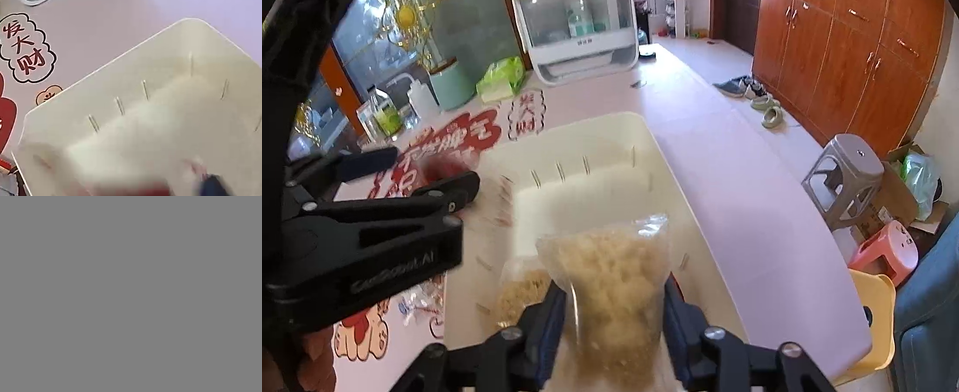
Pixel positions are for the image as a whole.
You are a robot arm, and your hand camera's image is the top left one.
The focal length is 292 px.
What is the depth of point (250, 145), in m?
0.29
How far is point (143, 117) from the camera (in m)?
0.35
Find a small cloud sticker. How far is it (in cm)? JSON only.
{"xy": [24, 51], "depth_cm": 48.6}
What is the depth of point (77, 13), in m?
0.51
